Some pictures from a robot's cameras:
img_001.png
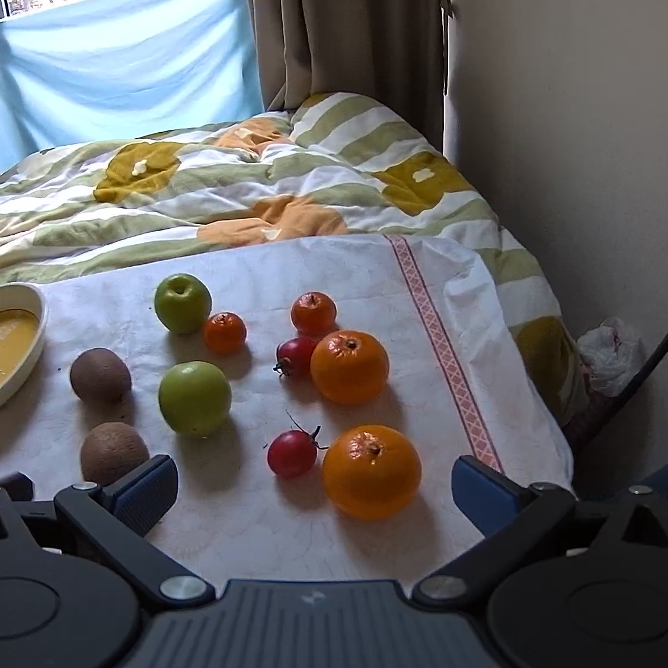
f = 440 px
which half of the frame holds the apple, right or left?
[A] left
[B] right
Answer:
[A]
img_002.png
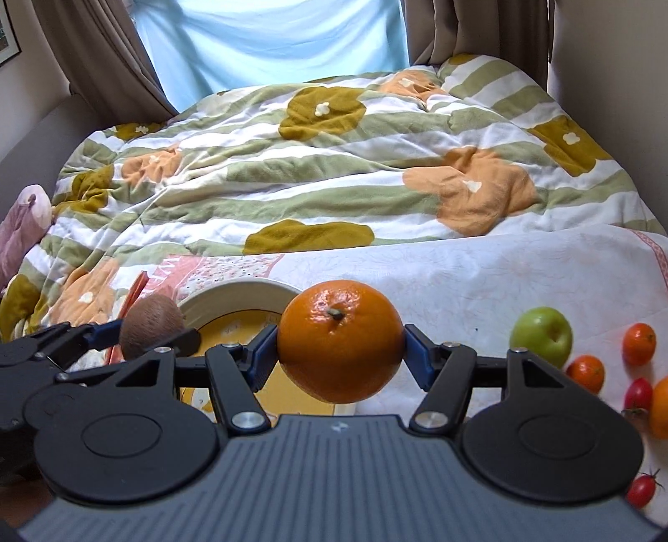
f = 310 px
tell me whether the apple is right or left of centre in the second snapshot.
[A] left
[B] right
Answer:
[B]
